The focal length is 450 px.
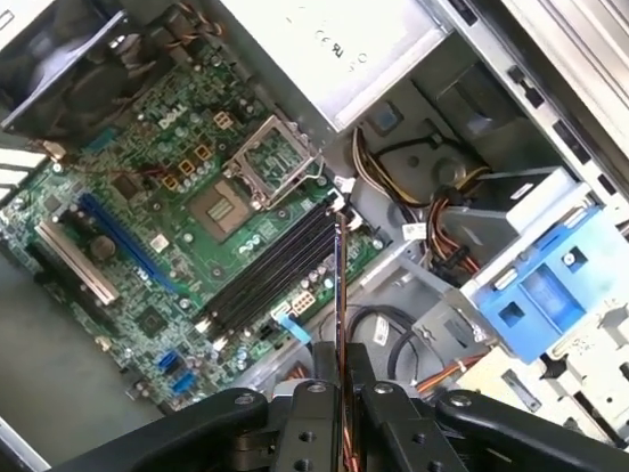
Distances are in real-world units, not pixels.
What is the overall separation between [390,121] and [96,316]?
0.301 meters

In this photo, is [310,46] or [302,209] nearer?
[310,46]

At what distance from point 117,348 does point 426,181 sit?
0.304 meters

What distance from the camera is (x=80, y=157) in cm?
36.9

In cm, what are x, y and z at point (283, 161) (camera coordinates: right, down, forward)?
(-2.6, -6.2, 37.6)

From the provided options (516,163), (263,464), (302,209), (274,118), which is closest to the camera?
(263,464)

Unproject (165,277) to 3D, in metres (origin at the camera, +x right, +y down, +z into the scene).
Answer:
(-0.127, 0.035, 0.381)

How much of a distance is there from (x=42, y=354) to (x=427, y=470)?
338 millimetres

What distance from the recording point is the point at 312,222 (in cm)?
37.5

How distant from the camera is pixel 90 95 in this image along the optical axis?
27.1cm

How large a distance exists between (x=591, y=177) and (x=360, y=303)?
0.716ft

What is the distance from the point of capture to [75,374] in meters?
0.340

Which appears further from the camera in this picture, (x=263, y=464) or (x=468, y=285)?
(x=468, y=285)

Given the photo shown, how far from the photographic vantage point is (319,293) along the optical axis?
384 millimetres

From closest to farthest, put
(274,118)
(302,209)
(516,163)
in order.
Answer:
(516,163), (274,118), (302,209)

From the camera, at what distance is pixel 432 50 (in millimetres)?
235

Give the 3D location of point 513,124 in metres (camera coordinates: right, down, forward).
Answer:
(0.118, -0.066, 0.266)

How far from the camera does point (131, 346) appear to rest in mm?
386

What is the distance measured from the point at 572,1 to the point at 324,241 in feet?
0.789

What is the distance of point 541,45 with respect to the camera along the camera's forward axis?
8.61 inches

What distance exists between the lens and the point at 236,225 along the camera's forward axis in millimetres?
376

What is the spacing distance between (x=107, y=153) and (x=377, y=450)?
349mm

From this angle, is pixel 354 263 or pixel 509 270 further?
pixel 354 263
